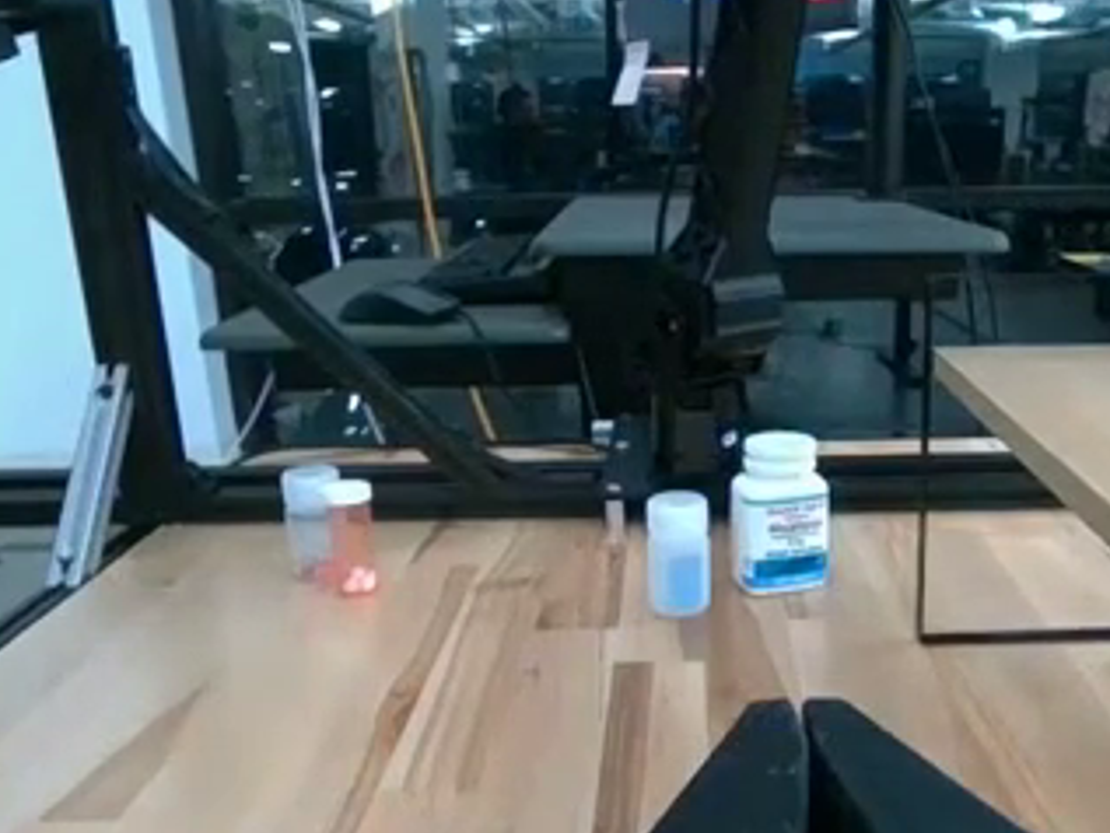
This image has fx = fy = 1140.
Q: How long is the white bottle at column 779, row 495, as best you can tell?
A: Roughly 0.086 m.
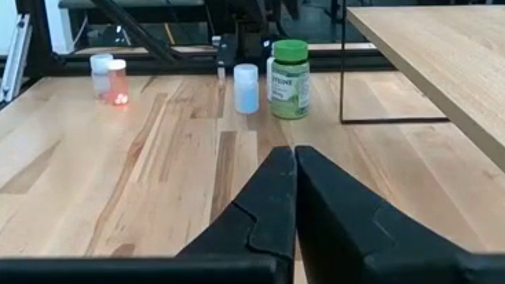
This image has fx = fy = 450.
Q: How long is the bottle at column 292, row 50, as best you can tell?
A: Roughly 0.099 m.
